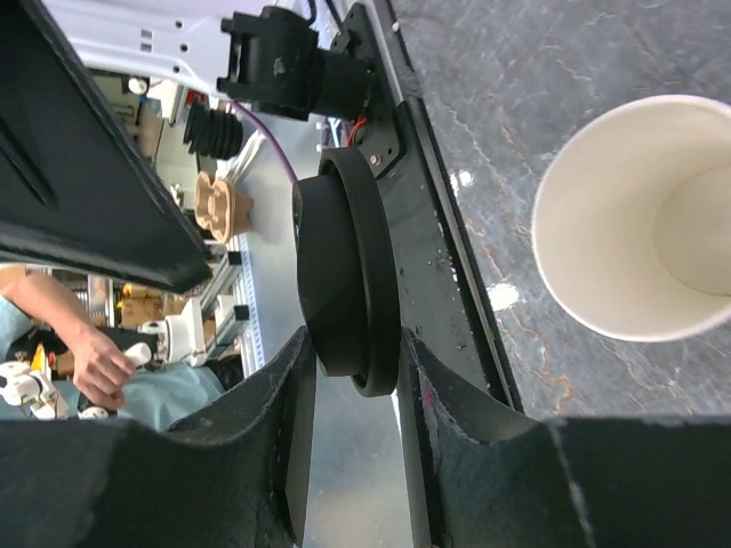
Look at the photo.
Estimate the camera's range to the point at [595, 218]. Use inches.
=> 8.1
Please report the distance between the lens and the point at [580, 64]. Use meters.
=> 0.275
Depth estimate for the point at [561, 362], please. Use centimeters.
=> 28.9
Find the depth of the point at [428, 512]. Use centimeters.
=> 7.1
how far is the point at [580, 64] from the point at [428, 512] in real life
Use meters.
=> 0.293
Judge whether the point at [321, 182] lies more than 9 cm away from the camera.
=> yes
